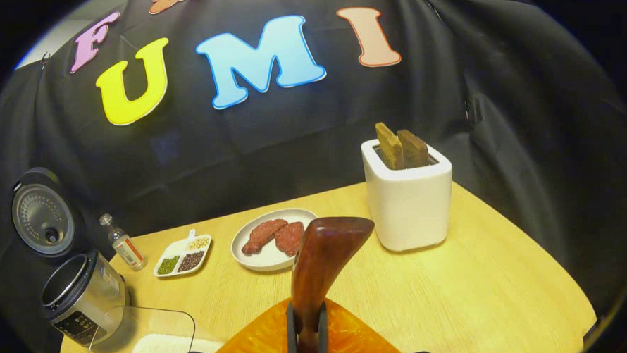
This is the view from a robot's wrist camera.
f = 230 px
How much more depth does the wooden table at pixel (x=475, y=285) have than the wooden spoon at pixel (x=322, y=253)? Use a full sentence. With the wooden spoon at pixel (x=322, y=253) set to zero depth, the wooden table at pixel (x=475, y=285) sits at 13.9 cm.
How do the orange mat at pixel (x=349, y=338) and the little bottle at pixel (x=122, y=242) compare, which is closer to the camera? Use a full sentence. Of the orange mat at pixel (x=349, y=338) and the little bottle at pixel (x=122, y=242), the one in front from the camera's view is the orange mat.
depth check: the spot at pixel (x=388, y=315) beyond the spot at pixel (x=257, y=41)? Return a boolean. False
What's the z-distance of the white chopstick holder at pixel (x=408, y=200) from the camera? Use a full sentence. The camera's distance to the white chopstick holder at pixel (x=408, y=200) comes out to 29.0 cm.
